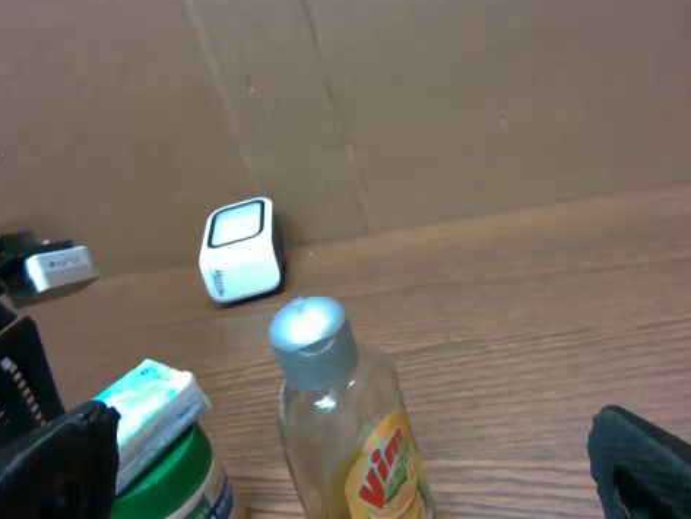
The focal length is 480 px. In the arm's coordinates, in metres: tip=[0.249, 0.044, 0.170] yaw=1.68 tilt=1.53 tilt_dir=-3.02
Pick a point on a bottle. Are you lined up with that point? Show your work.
Bottle: pixel (346, 436)
Going straight down, the gripper lands: below the picture
Offset right in the picture ≈ -0.025 m
Offset up in the picture ≈ 0.064 m
Picture right, in the arm's axes = (cos(yaw), sin(yaw)) = (cos(1.68), sin(1.68)) = (-0.109, 0.994)
Picture up, in the arm's axes = (-sin(yaw), cos(yaw)) = (-0.994, -0.109)
Move = offset right × picture right + offset up × picture up = -0.025 × (-0.109, 0.994) + 0.064 × (-0.994, -0.109) = (-0.061, -0.032) m
New position = tip + move = (0.249, 0.044) + (-0.061, -0.032) = (0.188, 0.012) m
Distance to move = √((-0.061)² + (-0.032)²) = 0.069 m
Lined up (within 0.02 m)? 0.069 ≥ 0.02, so no
